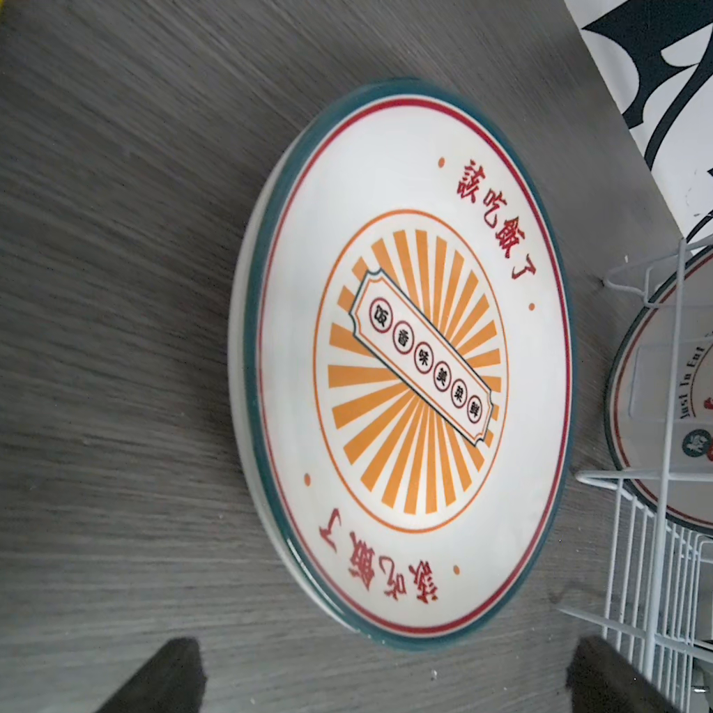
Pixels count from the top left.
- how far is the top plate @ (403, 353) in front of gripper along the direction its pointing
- 0.115 metres.
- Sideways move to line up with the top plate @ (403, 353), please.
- 0.011 metres to the right.
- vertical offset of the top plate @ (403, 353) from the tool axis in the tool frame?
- 0.019 metres up.
